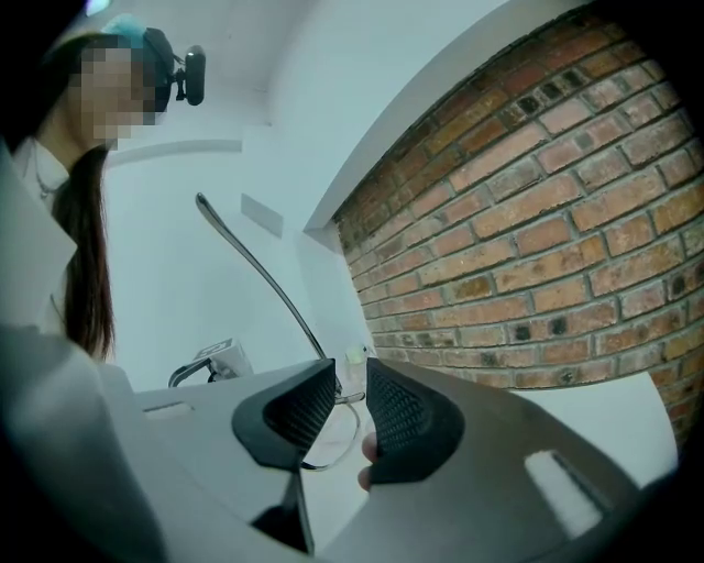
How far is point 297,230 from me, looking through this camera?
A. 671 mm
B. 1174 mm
A. 671 mm
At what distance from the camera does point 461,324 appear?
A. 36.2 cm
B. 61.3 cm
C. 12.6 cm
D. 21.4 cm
A. 36.2 cm
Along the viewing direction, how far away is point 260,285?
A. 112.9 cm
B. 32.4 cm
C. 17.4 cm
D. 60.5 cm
D. 60.5 cm
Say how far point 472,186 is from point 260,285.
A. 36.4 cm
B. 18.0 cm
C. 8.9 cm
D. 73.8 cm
D. 73.8 cm
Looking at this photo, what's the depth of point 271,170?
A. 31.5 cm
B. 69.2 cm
B. 69.2 cm
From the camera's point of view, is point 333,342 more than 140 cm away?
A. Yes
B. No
B. No
